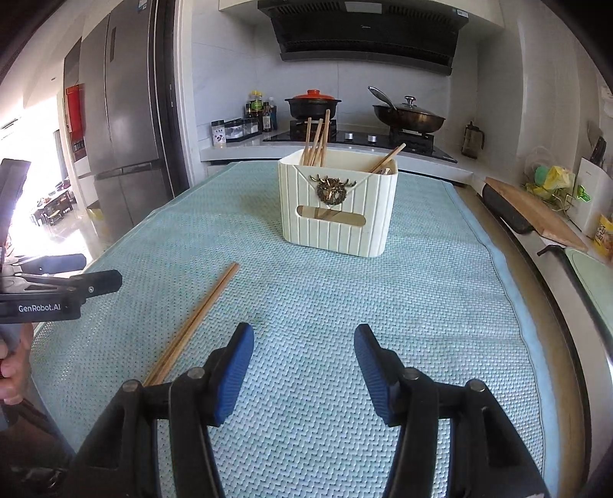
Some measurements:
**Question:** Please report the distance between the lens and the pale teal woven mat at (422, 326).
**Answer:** 0.236 meters.

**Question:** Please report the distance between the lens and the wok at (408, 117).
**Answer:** 0.697 meters.

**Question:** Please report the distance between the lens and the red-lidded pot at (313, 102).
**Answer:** 0.807 meters.

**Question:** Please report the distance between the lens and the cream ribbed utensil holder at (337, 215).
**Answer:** 0.308 meters.

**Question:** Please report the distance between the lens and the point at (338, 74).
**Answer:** 0.942 meters.

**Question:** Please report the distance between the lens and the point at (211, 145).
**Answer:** 0.867 meters.

